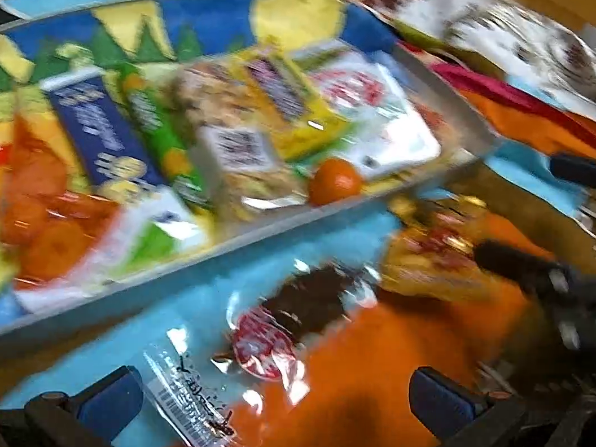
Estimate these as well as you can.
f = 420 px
Prompt: If the camera were level and pointing due south, would the gold-wrapped snack be toward the west or east?
Response: west

Prompt: If this photo were mirrored horizontally, would the gold-wrapped snack appear to the right or left of the red logo?
Response: left

Prompt: Which side of the grey-rimmed tray located at [160, 272] would you tap to send it away from the middle of the picture, left or right?
Response: right

